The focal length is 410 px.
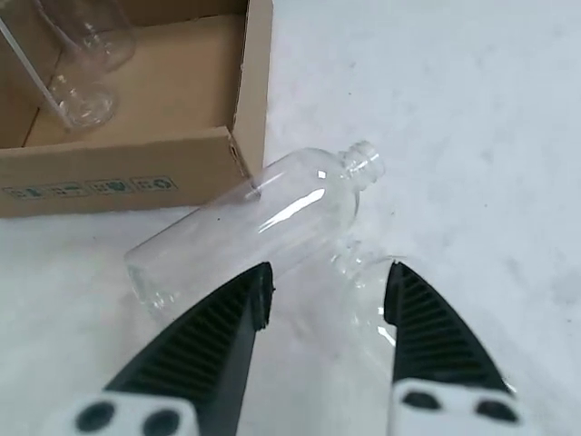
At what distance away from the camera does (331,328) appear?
175 millimetres

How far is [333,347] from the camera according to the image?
172 millimetres

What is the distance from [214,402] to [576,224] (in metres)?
0.174

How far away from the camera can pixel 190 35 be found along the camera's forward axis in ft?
0.905

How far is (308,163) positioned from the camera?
0.208m

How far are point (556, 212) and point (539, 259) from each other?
0.082 feet

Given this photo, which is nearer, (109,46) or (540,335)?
(540,335)

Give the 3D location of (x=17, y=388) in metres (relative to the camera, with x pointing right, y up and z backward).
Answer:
(-0.122, -0.079, -0.187)

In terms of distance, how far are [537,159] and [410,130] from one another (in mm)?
61

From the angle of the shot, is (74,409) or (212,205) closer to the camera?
(74,409)

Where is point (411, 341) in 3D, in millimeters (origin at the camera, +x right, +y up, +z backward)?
(29, -29, -96)

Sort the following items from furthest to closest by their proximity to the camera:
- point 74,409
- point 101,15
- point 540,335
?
point 101,15, point 540,335, point 74,409

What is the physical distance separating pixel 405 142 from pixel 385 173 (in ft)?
0.072

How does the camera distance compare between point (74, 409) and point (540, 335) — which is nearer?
point (74, 409)

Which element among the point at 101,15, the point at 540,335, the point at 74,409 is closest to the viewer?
the point at 74,409

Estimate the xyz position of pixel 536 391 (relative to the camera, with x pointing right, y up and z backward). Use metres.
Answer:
(0.093, -0.065, -0.153)

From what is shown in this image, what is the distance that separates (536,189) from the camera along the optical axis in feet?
0.625

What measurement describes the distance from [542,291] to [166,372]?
0.154m

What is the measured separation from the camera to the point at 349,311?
17.7 cm

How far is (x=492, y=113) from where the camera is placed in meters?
0.214

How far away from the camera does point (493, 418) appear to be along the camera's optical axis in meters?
0.074

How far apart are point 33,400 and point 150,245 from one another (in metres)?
0.084

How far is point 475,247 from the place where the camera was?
182 millimetres
